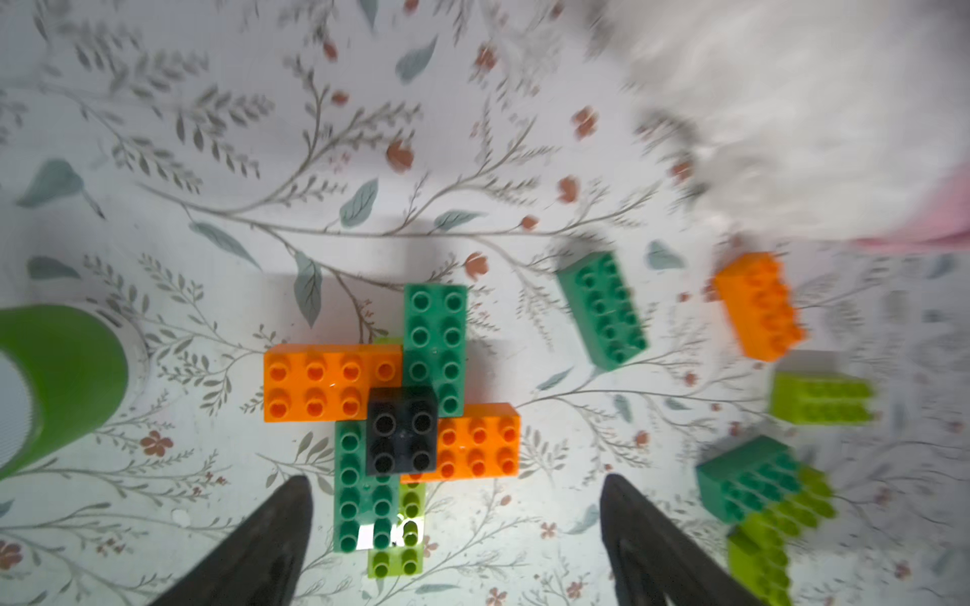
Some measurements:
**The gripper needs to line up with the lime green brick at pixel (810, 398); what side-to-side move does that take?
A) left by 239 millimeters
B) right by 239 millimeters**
B)

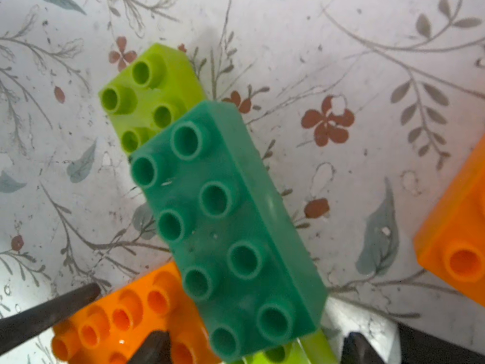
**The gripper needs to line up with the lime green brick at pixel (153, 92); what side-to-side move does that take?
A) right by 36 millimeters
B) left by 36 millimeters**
B)

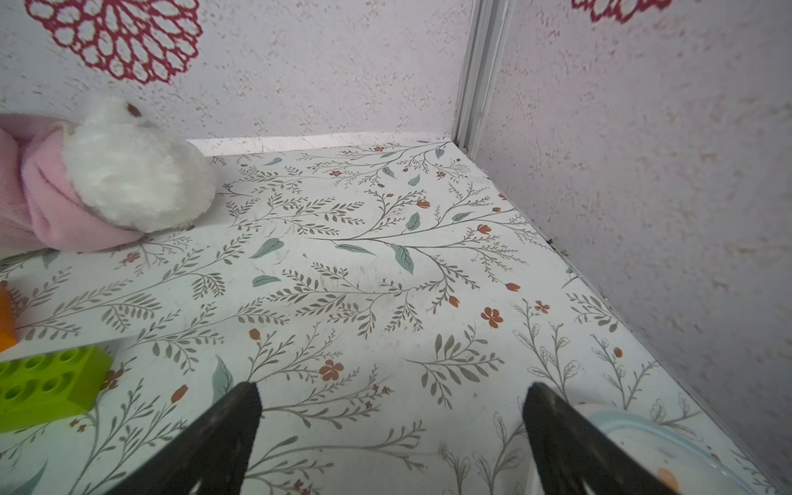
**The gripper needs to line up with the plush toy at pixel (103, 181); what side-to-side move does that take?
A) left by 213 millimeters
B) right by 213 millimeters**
A)

